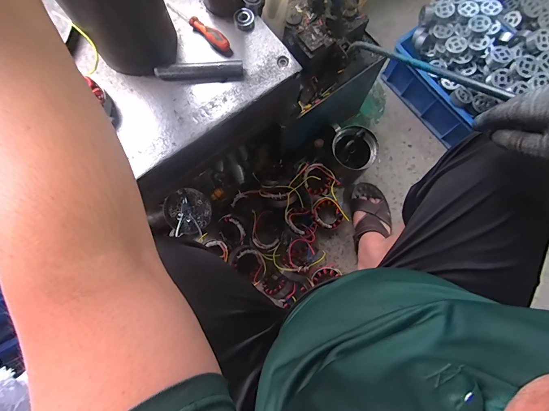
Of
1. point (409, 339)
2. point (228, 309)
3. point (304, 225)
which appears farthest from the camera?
point (304, 225)

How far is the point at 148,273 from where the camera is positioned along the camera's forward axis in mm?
198

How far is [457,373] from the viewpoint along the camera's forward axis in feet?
0.78

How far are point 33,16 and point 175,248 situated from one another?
0.30m

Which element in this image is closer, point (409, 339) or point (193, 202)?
point (409, 339)

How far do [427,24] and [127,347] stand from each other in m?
1.05

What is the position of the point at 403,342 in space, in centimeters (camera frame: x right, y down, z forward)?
(13.2, 14.0, 31.4)

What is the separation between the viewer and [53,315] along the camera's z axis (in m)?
0.16

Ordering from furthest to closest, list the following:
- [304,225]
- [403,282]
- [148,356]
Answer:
[304,225] > [403,282] > [148,356]

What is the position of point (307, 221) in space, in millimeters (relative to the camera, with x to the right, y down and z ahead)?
(90, 45, 837)

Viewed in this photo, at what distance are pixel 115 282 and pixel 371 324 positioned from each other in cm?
28.0

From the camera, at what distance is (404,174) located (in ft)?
3.15

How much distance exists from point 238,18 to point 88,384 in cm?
55.9

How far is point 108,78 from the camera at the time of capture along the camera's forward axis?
51.3 centimetres

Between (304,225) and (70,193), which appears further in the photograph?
(304,225)

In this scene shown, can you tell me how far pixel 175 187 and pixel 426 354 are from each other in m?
0.75

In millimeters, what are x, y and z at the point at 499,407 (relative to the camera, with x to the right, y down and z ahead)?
(147, 132, 201)

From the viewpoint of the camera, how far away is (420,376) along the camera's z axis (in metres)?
0.26

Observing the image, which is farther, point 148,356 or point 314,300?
point 314,300

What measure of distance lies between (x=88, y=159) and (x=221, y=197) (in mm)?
729

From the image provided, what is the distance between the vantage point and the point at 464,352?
0.27m

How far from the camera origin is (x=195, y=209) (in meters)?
0.84

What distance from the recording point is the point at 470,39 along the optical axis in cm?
82.1
